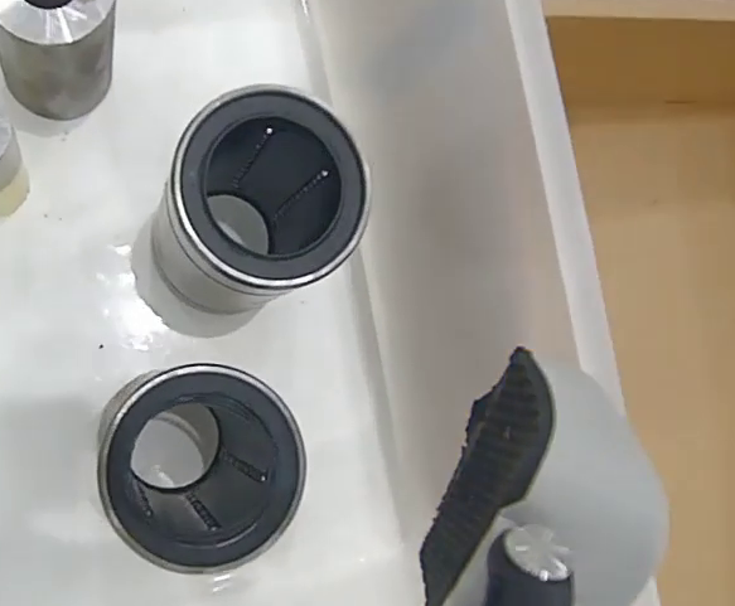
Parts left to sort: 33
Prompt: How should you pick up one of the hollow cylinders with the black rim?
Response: Grip it gently around its outer metal wall and keep the fingers clear of the lined bore.

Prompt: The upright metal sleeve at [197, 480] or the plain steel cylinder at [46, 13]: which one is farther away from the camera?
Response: upright metal sleeve

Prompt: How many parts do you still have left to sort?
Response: There are 33 parts left to sort.

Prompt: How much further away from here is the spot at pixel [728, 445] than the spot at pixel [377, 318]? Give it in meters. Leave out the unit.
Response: 0.06

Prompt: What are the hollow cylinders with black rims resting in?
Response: A white tray or bin

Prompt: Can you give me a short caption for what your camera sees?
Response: Hollow metal cylinders near a gripper

